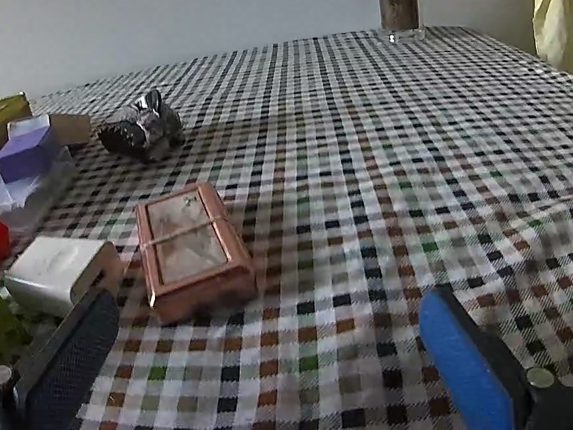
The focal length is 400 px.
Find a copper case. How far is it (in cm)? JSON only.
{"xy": [195, 253], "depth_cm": 15.5}
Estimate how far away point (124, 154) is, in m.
0.283
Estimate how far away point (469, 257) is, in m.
0.146
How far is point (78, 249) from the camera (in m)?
0.159
